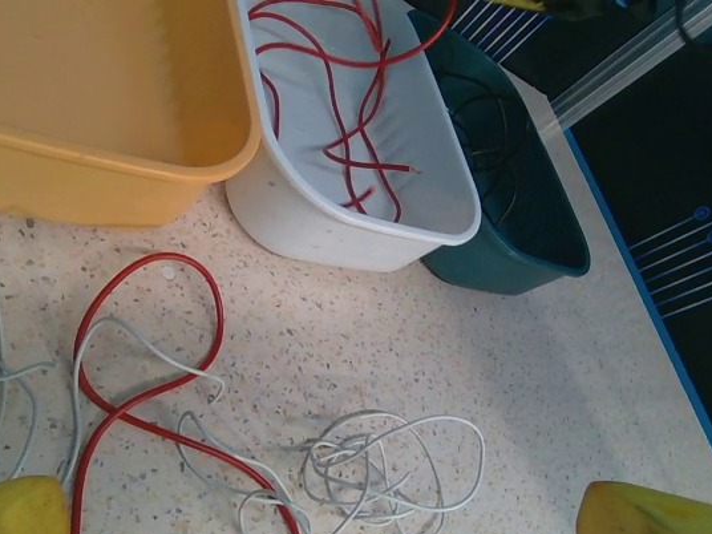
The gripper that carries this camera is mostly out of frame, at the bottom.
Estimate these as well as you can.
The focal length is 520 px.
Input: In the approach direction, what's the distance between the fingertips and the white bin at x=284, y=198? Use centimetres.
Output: About 18.5 centimetres along the axis.
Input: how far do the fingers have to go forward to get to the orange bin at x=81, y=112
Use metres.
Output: Looks like 0.209 metres.
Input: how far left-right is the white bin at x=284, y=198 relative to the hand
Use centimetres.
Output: Looks like 1.9 centimetres left.
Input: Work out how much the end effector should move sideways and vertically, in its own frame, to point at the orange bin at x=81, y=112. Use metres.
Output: It's 0.123 metres left and 0.048 metres up in the gripper's frame.
